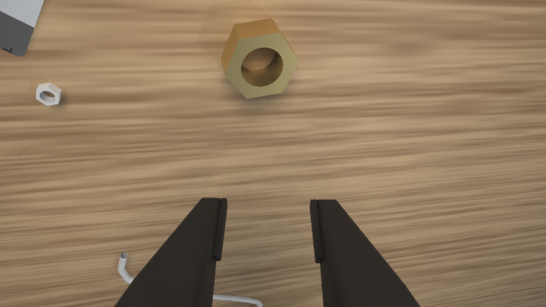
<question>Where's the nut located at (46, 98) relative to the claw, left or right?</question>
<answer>With the gripper as reference, the nut located at (46, 98) sits to the left.</answer>
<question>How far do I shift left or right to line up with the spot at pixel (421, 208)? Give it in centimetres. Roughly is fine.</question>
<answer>To line the gripper up with the spot at pixel (421, 208), it needs to move 15 centimetres to the right.</answer>
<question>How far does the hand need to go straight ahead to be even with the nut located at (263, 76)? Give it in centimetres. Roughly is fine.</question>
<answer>Looking down the gripper's axis, the fingertips are behind the nut located at (263, 76) by 9 centimetres.</answer>
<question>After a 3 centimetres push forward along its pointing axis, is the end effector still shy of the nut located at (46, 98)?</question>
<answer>Yes.</answer>
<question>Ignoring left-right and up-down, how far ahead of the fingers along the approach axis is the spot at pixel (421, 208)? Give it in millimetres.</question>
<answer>The axial distance from the jaws to the spot at pixel (421, 208) is 130 millimetres.</answer>
